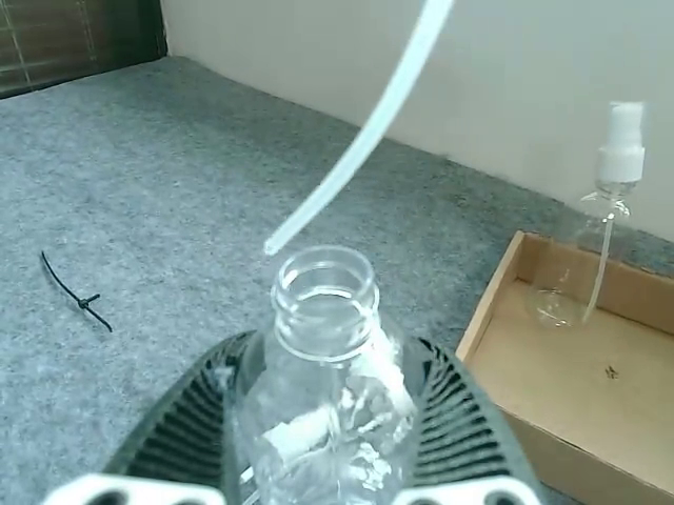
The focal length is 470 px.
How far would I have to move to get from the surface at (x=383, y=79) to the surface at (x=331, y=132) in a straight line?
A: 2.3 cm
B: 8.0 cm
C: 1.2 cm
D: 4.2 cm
B

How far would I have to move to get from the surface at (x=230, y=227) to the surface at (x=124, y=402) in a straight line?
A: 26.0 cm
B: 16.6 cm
B

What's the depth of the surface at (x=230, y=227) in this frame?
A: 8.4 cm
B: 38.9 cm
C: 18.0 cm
B

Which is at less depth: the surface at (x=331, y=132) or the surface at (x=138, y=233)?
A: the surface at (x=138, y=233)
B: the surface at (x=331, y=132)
A

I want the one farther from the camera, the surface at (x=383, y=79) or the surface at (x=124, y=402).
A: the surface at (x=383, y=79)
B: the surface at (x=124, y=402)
A

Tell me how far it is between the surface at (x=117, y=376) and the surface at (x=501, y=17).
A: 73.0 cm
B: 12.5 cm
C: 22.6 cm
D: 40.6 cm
D

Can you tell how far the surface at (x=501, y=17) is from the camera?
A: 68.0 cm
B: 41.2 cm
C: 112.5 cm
B

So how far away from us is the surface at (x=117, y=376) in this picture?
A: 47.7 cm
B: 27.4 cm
B

